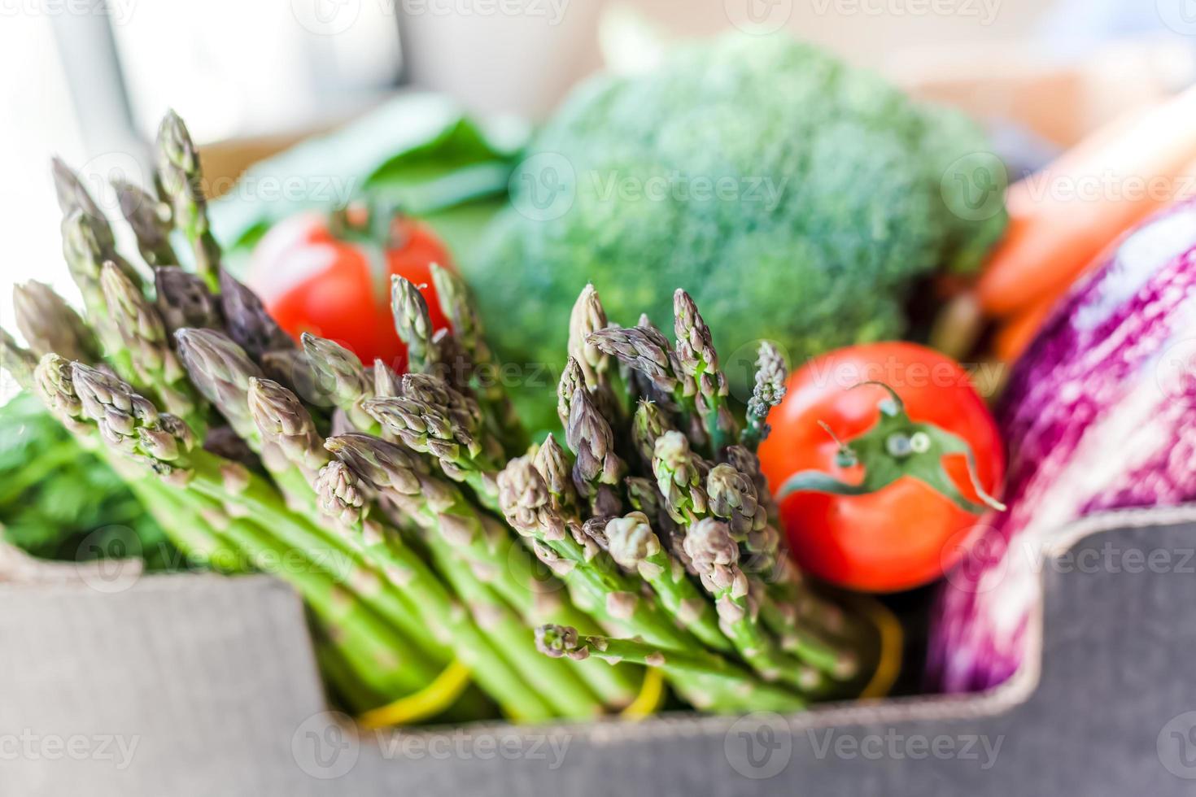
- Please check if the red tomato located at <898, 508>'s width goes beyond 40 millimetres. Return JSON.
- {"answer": true}
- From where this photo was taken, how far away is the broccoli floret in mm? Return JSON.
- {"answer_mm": 335}
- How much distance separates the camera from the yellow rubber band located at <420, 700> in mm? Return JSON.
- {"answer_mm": 307}
